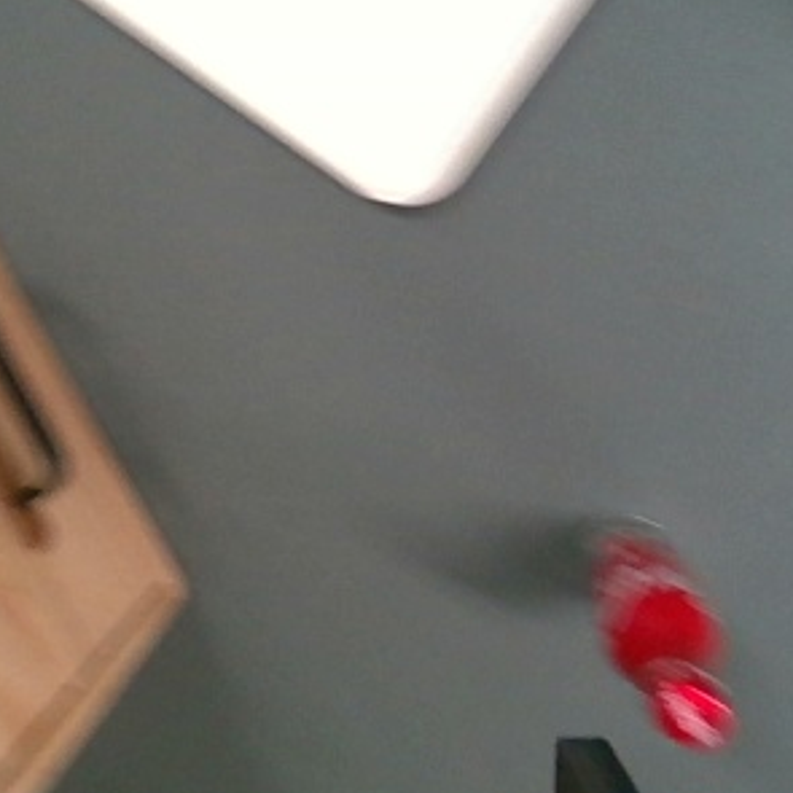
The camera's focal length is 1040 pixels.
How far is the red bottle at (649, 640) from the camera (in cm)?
51.1
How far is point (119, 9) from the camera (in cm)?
57.6
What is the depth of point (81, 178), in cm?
60.2
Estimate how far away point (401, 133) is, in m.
0.567
